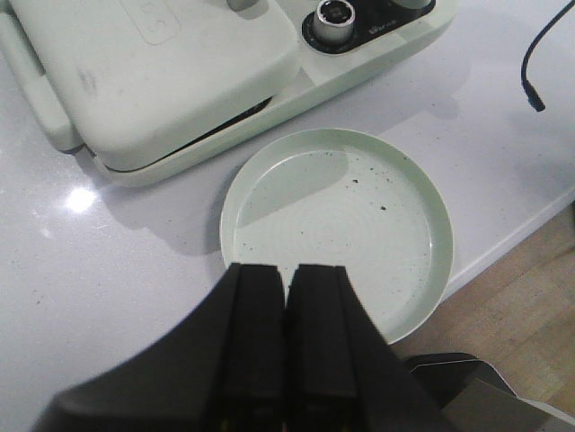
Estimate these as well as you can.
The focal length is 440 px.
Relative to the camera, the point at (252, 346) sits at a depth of 81 mm.
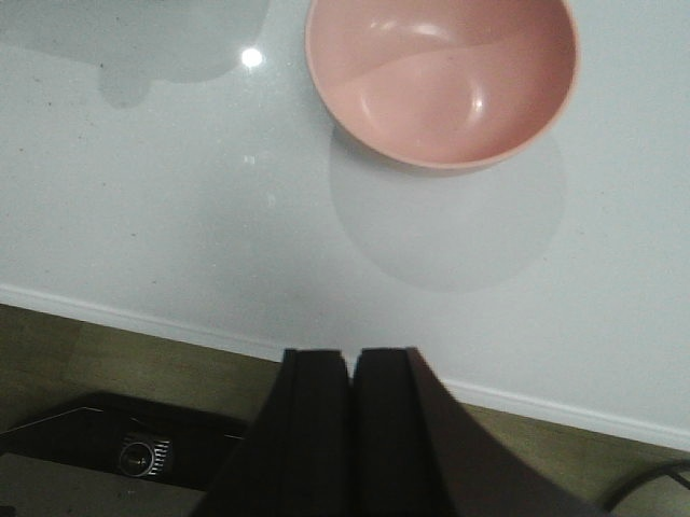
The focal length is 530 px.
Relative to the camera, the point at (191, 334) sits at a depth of 273 mm.
